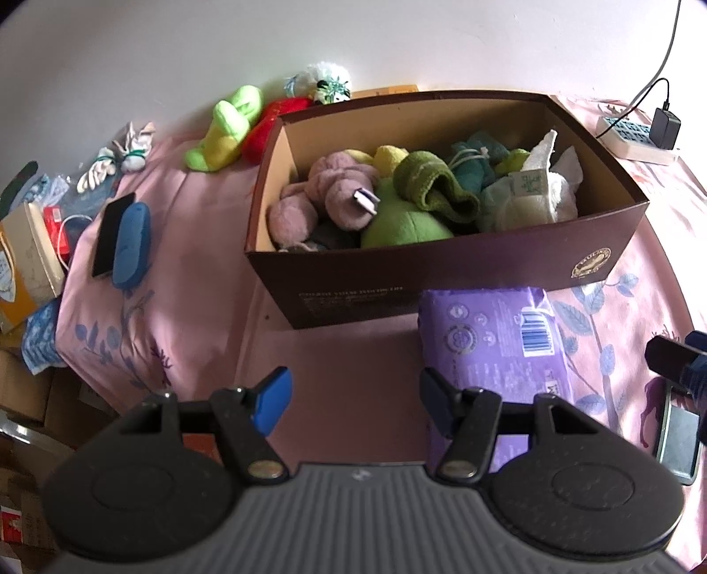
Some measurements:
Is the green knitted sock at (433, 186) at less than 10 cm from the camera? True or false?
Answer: False
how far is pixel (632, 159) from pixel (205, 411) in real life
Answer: 62.5 cm
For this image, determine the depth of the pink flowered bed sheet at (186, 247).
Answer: 38.5 cm
